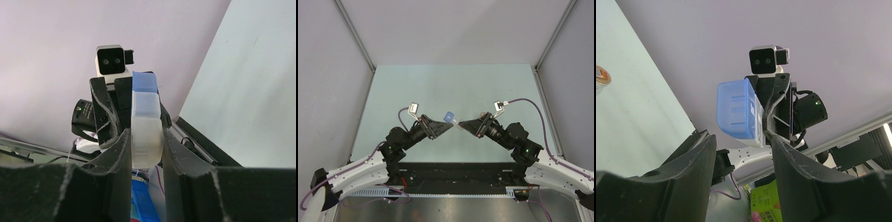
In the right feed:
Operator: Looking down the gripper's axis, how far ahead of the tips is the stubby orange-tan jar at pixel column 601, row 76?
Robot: Approx. 170 mm
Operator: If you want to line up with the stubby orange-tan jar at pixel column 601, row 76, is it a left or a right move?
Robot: Left
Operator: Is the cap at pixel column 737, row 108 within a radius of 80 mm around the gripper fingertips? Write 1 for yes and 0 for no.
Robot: 1
